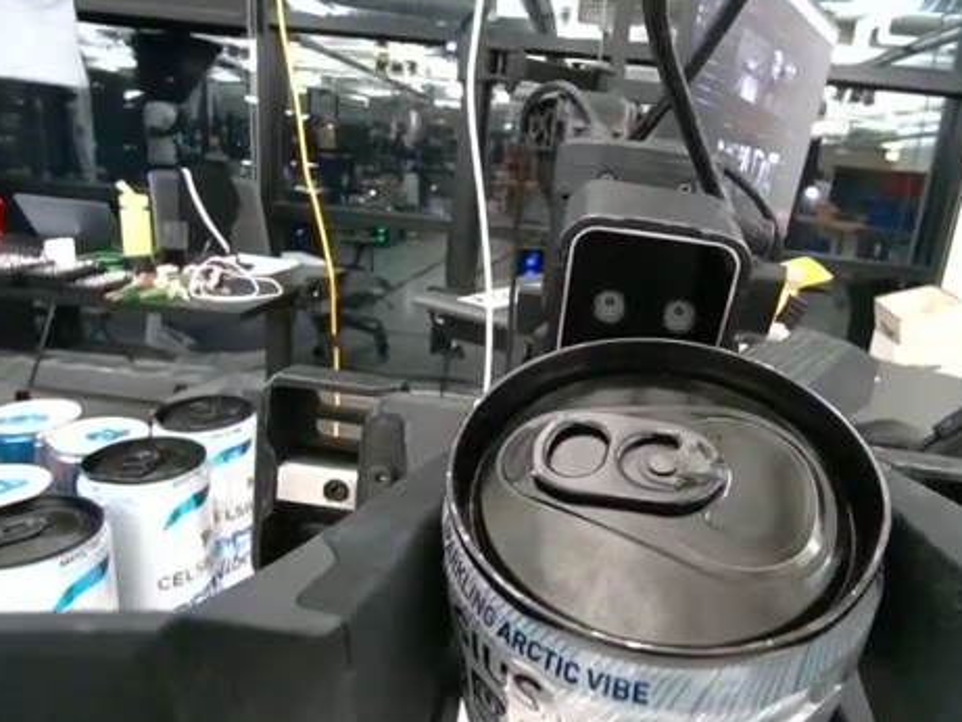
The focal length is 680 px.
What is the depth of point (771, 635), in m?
0.07
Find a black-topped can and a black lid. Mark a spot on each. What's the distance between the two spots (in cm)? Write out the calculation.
Black-topped can: pixel (670, 514), depth ≈ 7.9 cm
Black lid: pixel (142, 460), depth ≈ 32.8 cm
Gap across the image ≈ 22.1 cm
Depth gap = 32.8 - 7.9 = 24.9 cm
Distance = sqrt(gap across the image^2 + depth gap^2) = sqrt(22.1^2 + 24.9^2) = 33.3 cm
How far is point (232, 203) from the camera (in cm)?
288.0
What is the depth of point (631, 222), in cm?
16.8
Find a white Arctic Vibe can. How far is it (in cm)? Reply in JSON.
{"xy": [21, 556], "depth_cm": 25.1}
